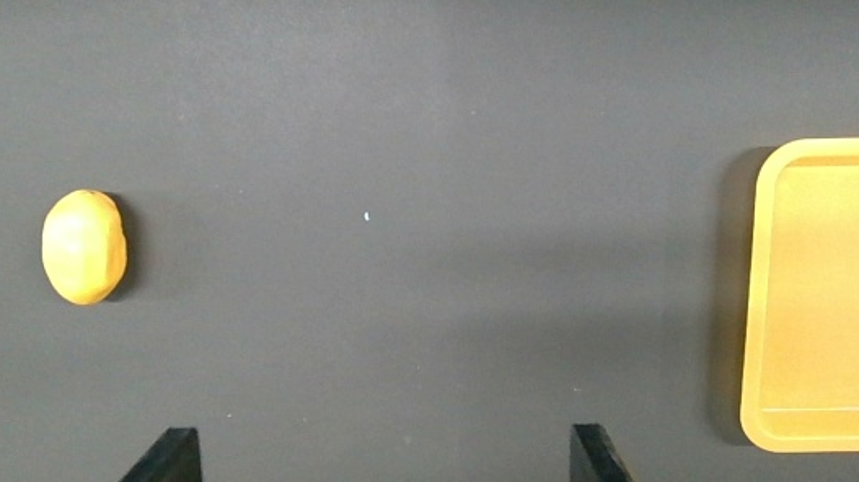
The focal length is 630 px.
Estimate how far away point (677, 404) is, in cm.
55.6
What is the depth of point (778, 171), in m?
0.49
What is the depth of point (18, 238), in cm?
53.4
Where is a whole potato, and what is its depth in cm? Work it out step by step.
Position in the image: (83, 246)
Edges: (86, 189), (86, 305)
Apparent size = 305 - 189 = 116 px
Physical size ~ 9.3 cm
Distance from the camera = focal length * physical size / apparent size = 630 * 9.3 / 116 = 50.5 cm
